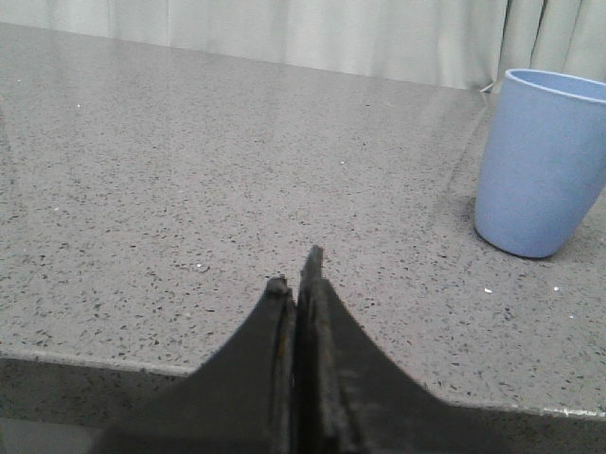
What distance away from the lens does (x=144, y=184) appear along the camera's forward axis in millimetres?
319

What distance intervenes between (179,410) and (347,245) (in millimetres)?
227

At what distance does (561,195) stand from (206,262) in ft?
0.673

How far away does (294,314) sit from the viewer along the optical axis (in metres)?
0.111

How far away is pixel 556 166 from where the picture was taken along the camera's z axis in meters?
0.261

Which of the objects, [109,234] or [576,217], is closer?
[109,234]

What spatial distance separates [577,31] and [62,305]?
0.807 metres

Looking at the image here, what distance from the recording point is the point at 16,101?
0.430 metres

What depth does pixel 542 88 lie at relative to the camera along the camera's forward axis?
25.0 centimetres

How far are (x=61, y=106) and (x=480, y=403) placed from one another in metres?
0.420

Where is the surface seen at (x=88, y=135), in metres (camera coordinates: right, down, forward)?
(-0.175, -0.057, 0.381)

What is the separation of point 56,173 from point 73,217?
0.203 feet

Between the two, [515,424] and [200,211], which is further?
[200,211]

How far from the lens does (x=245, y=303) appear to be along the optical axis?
22.5 centimetres

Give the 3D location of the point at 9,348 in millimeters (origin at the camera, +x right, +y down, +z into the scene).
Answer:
(-115, 56, 183)

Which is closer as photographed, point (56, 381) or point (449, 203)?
point (56, 381)

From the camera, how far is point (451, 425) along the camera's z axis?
2.44 inches

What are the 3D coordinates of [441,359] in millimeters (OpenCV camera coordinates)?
(62, 69, 209)

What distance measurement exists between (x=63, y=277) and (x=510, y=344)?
21.6cm

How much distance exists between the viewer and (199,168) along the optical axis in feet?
1.160

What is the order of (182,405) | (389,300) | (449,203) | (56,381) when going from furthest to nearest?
(449,203)
(389,300)
(56,381)
(182,405)

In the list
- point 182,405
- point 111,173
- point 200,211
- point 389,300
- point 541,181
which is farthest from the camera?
point 111,173

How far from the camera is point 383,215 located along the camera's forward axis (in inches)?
12.88
